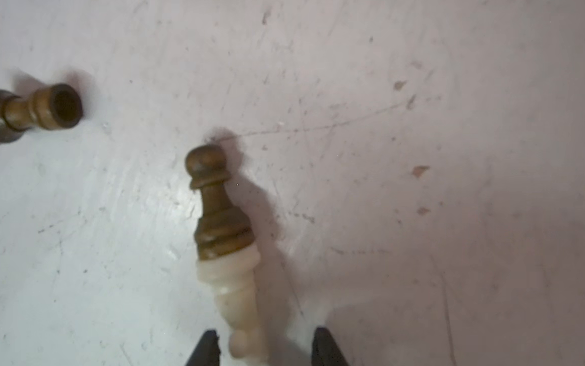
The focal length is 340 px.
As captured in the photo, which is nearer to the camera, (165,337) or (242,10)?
(242,10)

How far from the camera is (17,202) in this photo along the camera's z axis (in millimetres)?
119

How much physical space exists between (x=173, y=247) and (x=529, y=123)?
102 mm

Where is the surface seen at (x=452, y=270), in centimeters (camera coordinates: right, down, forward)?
(4.0, 2.0, 9.2)

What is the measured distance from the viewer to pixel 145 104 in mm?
100

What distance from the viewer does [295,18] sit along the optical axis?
0.086m

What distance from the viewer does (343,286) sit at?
10.0 centimetres

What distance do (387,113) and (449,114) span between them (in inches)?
0.56

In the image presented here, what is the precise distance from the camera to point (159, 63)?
0.096 metres

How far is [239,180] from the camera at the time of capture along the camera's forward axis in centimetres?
9.9

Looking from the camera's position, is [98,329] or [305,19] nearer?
[305,19]

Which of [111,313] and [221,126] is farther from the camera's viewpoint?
[111,313]

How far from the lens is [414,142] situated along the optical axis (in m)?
0.087

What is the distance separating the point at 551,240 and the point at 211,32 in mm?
98

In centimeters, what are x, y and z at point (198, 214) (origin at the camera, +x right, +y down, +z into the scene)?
(-2.9, 0.9, 10.4)

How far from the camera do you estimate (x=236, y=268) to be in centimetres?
9.5

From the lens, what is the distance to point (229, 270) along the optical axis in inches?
3.72

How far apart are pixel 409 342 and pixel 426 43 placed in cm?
7.3

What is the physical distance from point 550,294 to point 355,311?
0.047 meters

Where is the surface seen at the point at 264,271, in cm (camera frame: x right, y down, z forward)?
(-0.9, 2.4, 10.4)

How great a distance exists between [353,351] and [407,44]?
8.0 cm
